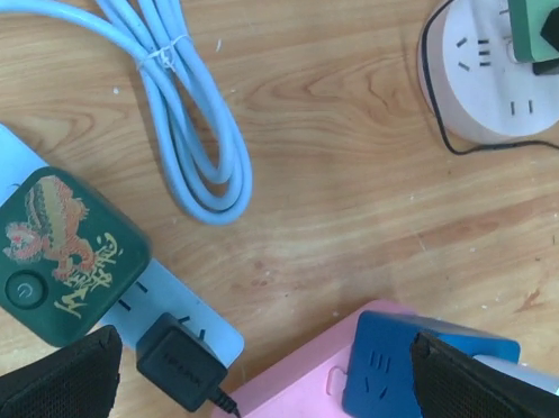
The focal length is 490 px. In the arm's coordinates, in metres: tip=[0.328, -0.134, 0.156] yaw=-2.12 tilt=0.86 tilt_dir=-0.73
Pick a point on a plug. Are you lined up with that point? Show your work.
Plug: pixel (178, 364)
Going straight down, the gripper lands at: (216, 296)
Gap right in the image ~ -0.024 m
Gap up in the image ~ -0.024 m
Image right, in the arm's axes = (cos(yaw), sin(yaw)) = (cos(-2.12), sin(-2.12)) = (-0.522, -0.853)
Image up, in the arm's axes = (-sin(yaw), cos(yaw)) = (0.853, -0.522)
Move = gap right * image right + gap up * image up = -0.024 * (-0.522, -0.853) + (-0.024) * (0.853, -0.522) = (-0.008, 0.033) m
Goal = tip + move = (0.328, -0.134) + (-0.008, 0.033) = (0.320, -0.101) m
Length of the move = sqrt((-0.008)**2 + 0.033**2) = 0.034 m
Lined up (within 0.02 m)? 0.034 >= 0.02, so no
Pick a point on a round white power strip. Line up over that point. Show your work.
Round white power strip: pixel (503, 103)
Going straight down, the gripper lands at: (216, 296)
Gap right in the image ~ 0.166 m
Gap up in the image ~ 0.119 m
Image right, in the arm's axes = (cos(yaw), sin(yaw)) = (cos(-2.12), sin(-2.12)) = (-0.522, -0.853)
Image up, in the arm's axes = (-sin(yaw), cos(yaw)) = (0.853, -0.522)
Move = gap right * image right + gap up * image up = 0.166 * (-0.522, -0.853) + 0.119 * (0.853, -0.522) = (0.015, -0.204) m
Goal = tip + move = (0.328, -0.134) + (0.015, -0.204) = (0.343, -0.338) m
Length of the move = sqrt(0.015**2 + (-0.204)**2) = 0.205 m
Lined up before the move (within 0.02 m)? 0.205 >= 0.02, so no
